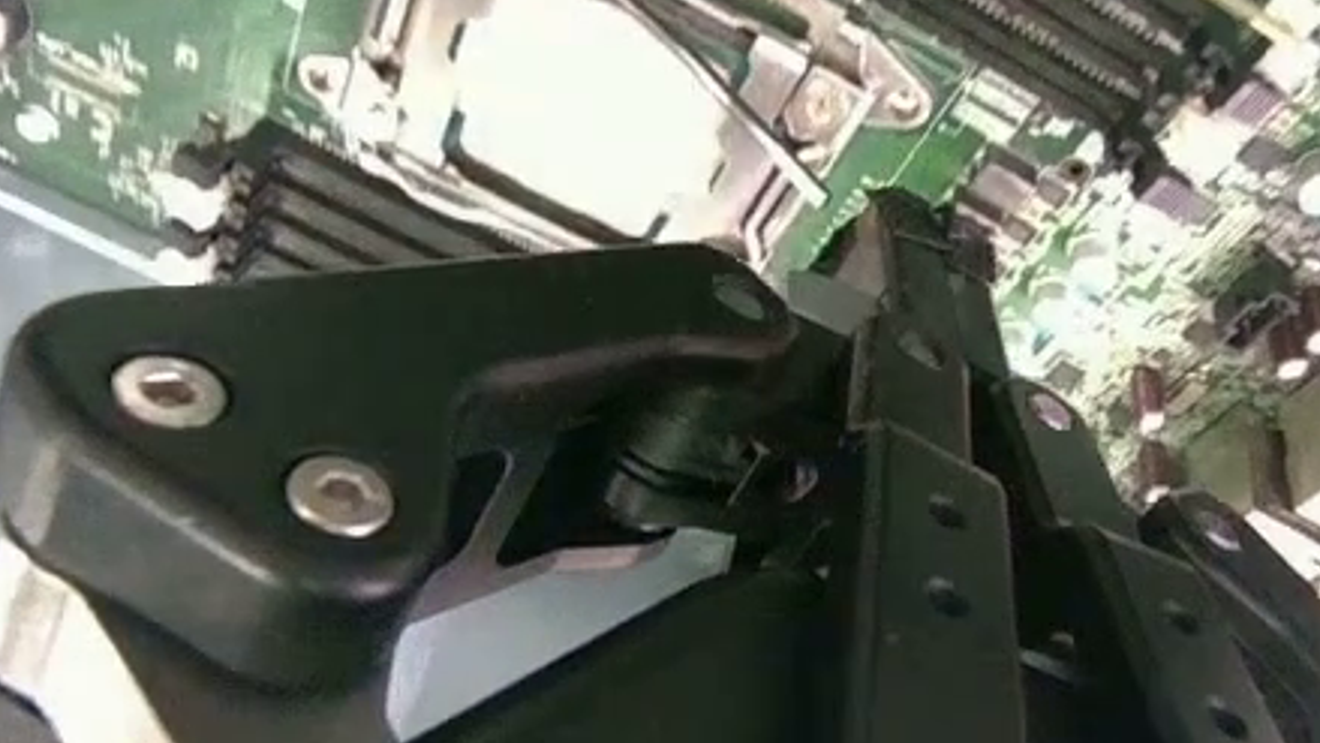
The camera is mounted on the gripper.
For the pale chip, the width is 4.8 centimetres.
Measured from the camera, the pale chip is 20.6 centimetres away.
